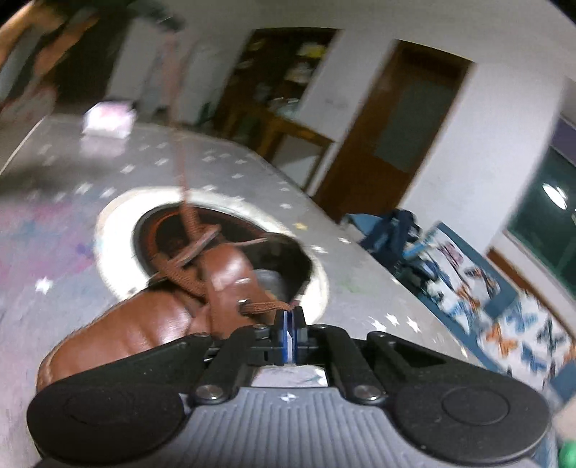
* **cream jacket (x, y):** cream jacket not found
* **pixel 505,247 camera range:** 1.71 metres
* **sensor-to-star-patterned tablecloth at 360,259 distance:** 0.50 metres
* **pixel 158,118 distance from lens:** 3.32 metres
* **brown leather shoe position in the image:** 144,324
